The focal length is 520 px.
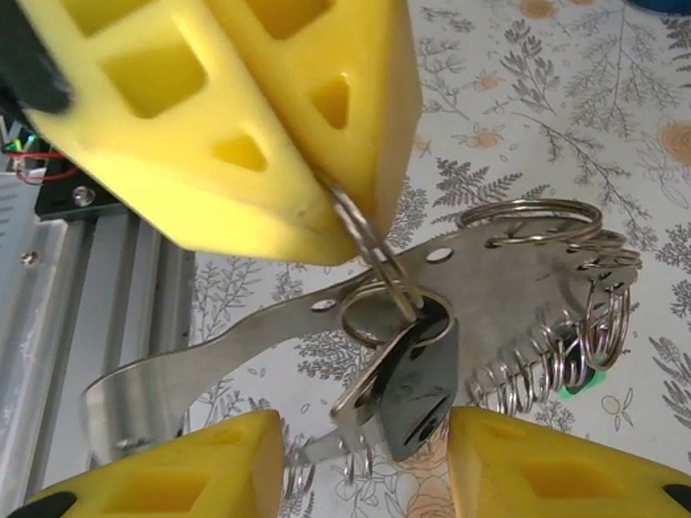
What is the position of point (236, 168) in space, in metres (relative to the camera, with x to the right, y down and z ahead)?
(-0.012, -0.010, 0.058)

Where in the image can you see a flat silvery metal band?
(237, 342)

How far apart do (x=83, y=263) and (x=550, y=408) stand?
27.9cm

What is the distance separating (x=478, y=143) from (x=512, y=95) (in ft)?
0.181

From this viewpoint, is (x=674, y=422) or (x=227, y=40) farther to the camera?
(x=674, y=422)

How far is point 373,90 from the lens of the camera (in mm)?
60

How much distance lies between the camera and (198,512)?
62mm

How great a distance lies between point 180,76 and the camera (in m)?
0.063

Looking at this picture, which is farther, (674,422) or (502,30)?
(502,30)

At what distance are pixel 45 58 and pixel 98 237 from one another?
29.6 centimetres

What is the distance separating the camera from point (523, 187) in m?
0.313

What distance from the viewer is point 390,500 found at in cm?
22.9

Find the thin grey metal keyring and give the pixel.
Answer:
[369, 245]

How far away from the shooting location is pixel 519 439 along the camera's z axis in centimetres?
7.6

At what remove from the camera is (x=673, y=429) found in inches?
9.04

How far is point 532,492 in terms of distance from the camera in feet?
0.208

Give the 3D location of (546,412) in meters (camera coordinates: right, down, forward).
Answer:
(0.095, 0.072, 0.241)

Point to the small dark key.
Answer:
(416, 383)

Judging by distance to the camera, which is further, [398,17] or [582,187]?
[582,187]

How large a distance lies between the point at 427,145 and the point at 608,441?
204 mm
